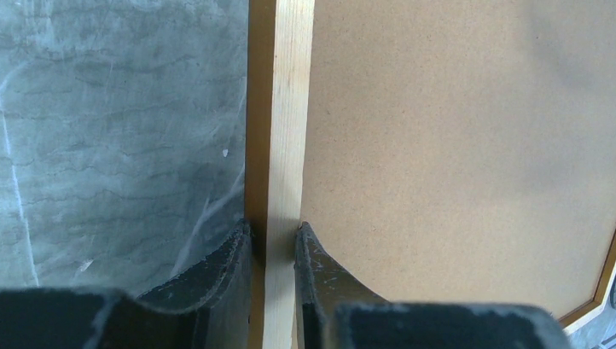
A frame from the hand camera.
**Question:** From the camera, how far is point (481, 295)? Use m.
**Answer:** 0.265

**Question:** depth of point (39, 39)
Use m.
**Answer:** 0.100

**Question:** Need to know the nearer one: point (447, 20) or point (229, 93).
**Answer:** point (229, 93)

